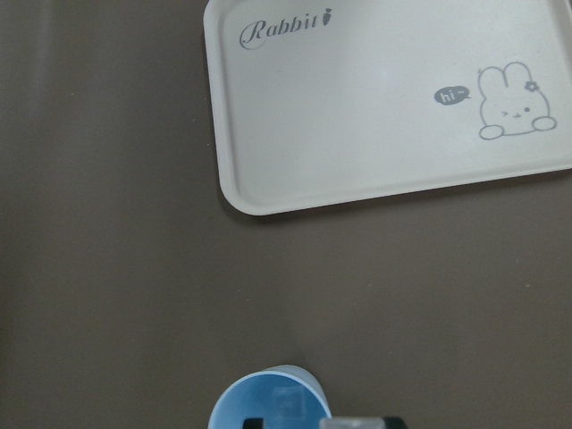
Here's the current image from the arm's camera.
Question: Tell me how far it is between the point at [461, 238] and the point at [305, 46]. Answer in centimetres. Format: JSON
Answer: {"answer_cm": 21.5}

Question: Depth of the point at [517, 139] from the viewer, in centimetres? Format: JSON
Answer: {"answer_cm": 33.2}

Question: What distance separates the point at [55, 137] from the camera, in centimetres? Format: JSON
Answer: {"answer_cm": 39.1}

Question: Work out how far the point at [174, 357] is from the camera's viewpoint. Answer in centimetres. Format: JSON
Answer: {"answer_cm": 33.8}

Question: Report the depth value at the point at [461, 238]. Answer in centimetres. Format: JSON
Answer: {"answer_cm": 32.6}

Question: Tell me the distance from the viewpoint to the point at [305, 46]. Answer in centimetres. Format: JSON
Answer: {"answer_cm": 37.3}

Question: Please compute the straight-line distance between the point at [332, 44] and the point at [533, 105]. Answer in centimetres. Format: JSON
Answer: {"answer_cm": 17.5}

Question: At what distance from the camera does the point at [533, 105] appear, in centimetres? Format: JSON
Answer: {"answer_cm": 33.6}

